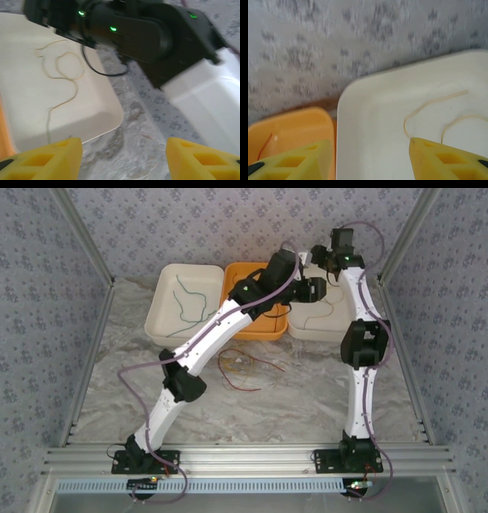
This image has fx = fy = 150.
What's the straight distance from the surface at (x=70, y=114) over to the surface at (x=5, y=113) in m? Answer: 0.153 m
Measured from the camera, is the surface at (x=5, y=113) farther than the surface at (x=7, y=107)? Answer: nope
What's the camera's distance to the surface at (x=82, y=103) in m? Answer: 0.437 m
What's the distance from my viewpoint to the surface at (x=121, y=89) in m? Answer: 0.547 m
What's the camera's distance to the surface at (x=206, y=68) in m? Answer: 0.110 m
Guess how far the surface at (x=70, y=114) is from the lens. Report lengths in m. Answer: 0.401 m
Say the depth of the surface at (x=147, y=72). Report lengths in m. Answer: 0.142 m
